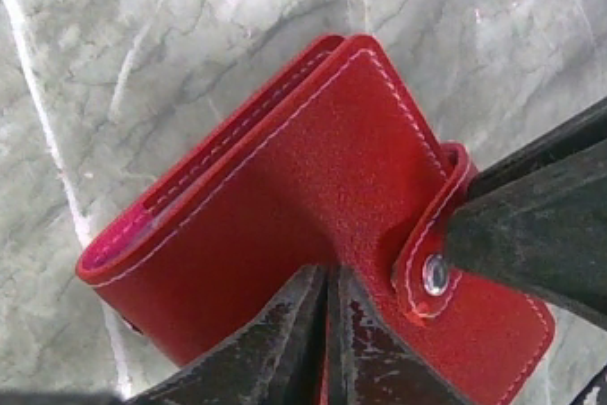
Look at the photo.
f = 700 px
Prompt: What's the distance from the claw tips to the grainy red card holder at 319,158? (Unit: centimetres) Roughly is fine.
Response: 3 cm

